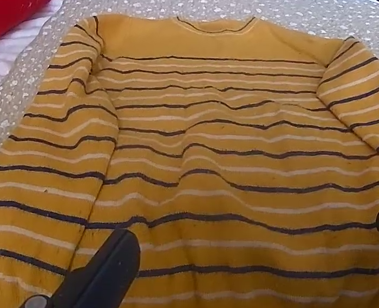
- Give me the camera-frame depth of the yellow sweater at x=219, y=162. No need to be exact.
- 29 cm.
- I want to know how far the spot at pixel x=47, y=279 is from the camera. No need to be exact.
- 22 cm.
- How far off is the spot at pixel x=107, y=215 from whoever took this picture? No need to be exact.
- 26 cm.
